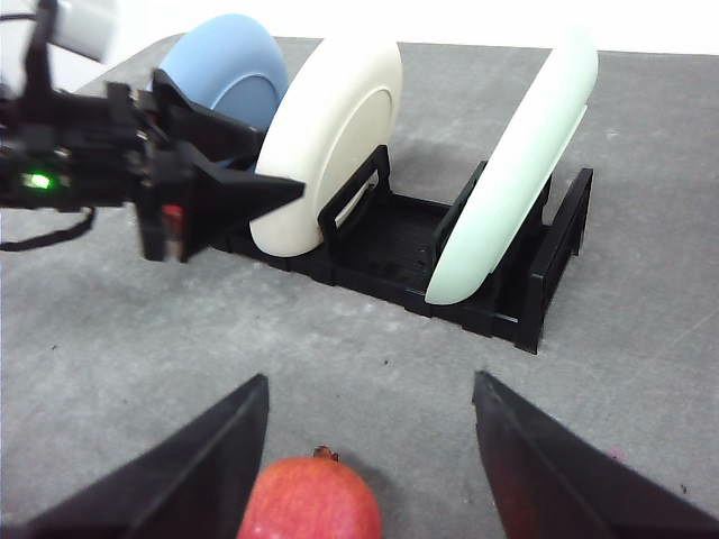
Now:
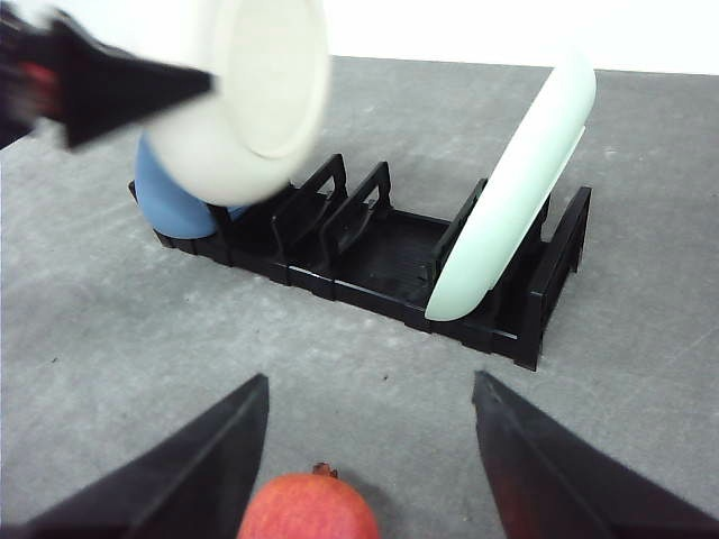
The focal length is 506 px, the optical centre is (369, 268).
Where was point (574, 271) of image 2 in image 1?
[575, 254]
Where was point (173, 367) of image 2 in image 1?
[173, 353]
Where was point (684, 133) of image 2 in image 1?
[687, 114]
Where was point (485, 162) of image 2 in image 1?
[486, 145]
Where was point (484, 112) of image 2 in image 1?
[485, 95]
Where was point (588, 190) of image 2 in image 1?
[589, 172]
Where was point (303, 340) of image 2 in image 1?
[303, 326]
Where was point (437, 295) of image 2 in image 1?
[437, 279]
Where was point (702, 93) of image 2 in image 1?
[705, 74]
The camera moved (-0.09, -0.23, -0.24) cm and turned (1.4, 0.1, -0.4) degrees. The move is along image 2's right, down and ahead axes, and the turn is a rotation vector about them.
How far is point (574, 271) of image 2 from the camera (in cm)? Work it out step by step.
Match in image 1: (575, 254)
Lens distortion: small
Without the rotation = (575, 254) rotated by (-1.4, -0.1, 0.4) degrees = (574, 268)
Disparity in y = 268 - 271 = -3 px, too small to triangulate
Depth: about 42.1 cm
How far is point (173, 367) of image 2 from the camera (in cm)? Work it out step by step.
Match in image 1: (173, 353)
Lens distortion: small
Without the rotation = (173, 353) rotated by (-1.4, -0.1, 0.4) degrees = (170, 364)
Disparity in x = 170 - 173 = -3 px, too small to triangulate
Depth: about 42.0 cm
